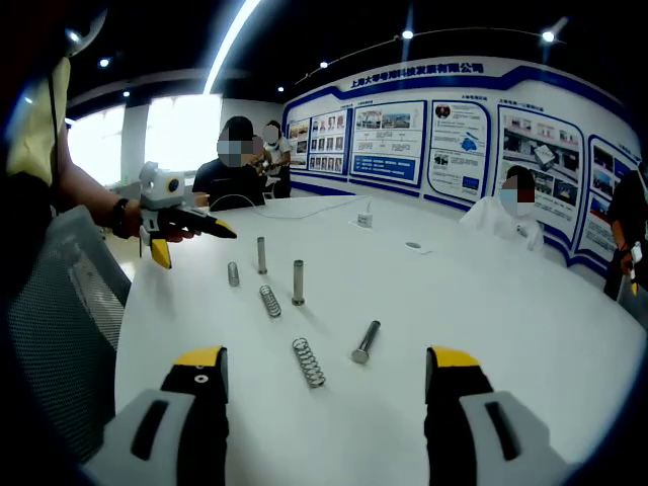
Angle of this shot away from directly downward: 69°
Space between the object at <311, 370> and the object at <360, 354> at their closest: 3 cm
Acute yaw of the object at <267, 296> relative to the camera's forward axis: 33°
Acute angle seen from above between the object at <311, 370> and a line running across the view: 69°
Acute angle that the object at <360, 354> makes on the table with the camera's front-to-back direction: 30°
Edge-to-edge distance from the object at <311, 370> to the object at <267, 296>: 4 cm
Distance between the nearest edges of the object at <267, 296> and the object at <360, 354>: 10 cm
